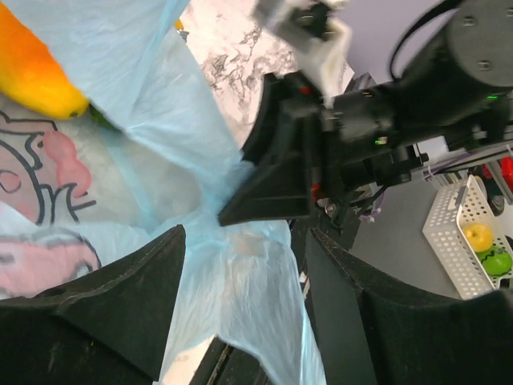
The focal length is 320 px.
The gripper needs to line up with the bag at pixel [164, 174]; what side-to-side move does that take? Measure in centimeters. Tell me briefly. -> Estimate: 10.0 centimeters left.
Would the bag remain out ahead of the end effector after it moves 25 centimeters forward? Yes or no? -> No.
